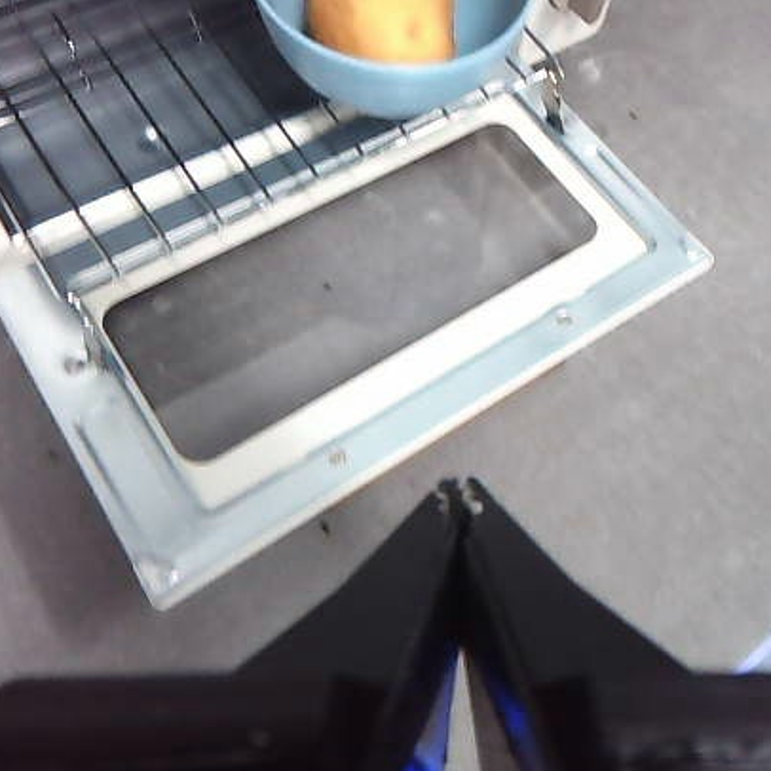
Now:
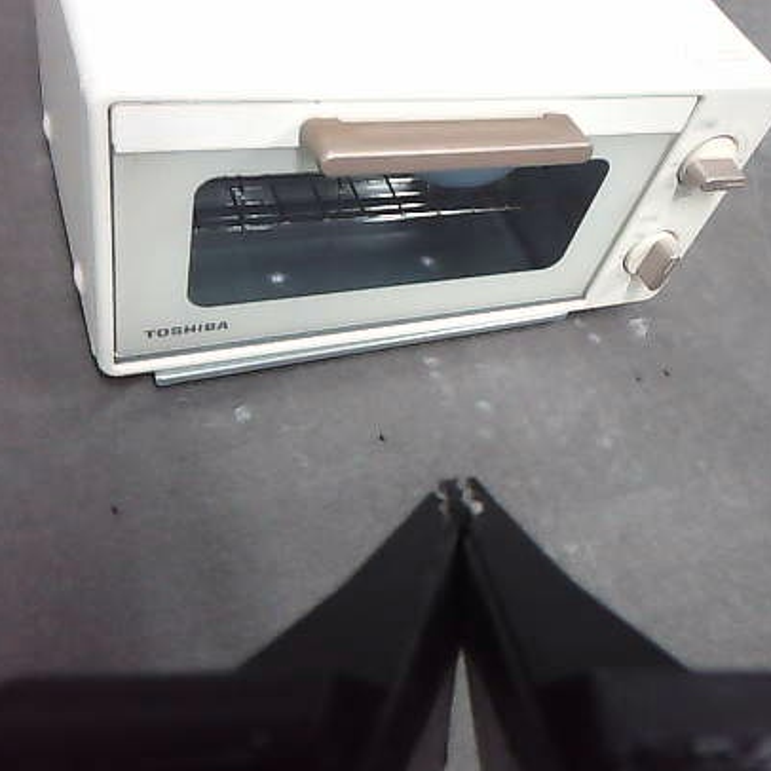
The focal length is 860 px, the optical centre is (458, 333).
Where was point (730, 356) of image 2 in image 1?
[702, 72]
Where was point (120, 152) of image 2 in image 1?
out of view
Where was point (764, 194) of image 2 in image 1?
out of view
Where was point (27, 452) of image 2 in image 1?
out of view
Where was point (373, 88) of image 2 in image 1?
out of view
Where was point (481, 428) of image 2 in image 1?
[436, 243]
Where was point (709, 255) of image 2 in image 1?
out of view
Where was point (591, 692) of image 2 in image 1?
on the gripper
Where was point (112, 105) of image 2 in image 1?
out of view
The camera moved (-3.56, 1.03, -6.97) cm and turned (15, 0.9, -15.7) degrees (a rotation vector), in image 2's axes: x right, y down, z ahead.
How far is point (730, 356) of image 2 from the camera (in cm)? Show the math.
Same point in image 1: (702, 72)
Lens distortion: small
Corrected for the turn = (702, 72) rotated by (-15, -0.9, 15.7) degrees = (709, 373)
Shift in x = 709 − 730 = -21 px
Pixels from centre = 709 − 458 = 251 px
Depth = (focal length × move right − pixels from centre × move ahead) ÷ shift = (860 × (-3.56) − 251 × (-6.97)) ÷ (-21) = (-3061.6 − (-1749.47)) ÷ (-21) = -1312.13 ÷ (-21) = 62.5 cm
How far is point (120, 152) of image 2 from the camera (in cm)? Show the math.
Same point in image 1: out of view, so can't triangulate
Depth by eye ≈ 33.6 cm
